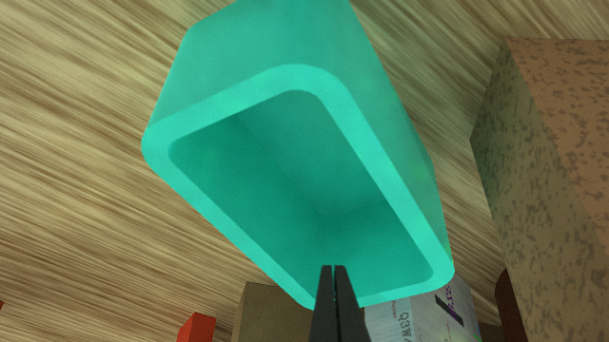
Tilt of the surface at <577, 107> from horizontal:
90°
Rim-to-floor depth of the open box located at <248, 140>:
4 centimeters
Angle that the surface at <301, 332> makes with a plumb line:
0°
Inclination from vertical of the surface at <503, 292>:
0°
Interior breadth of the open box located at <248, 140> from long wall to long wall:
5 centimeters
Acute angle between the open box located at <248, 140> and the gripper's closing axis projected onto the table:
59°
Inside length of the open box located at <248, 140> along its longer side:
9 centimeters
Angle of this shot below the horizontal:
44°
